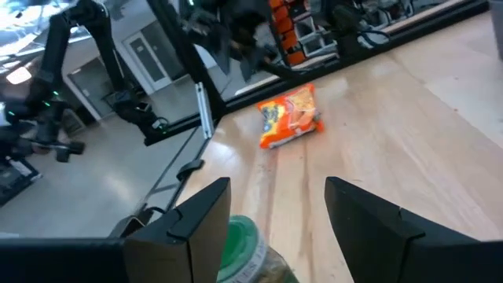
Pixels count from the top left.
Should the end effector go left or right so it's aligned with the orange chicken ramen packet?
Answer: Right
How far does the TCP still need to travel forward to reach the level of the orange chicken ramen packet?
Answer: 32.1 centimeters
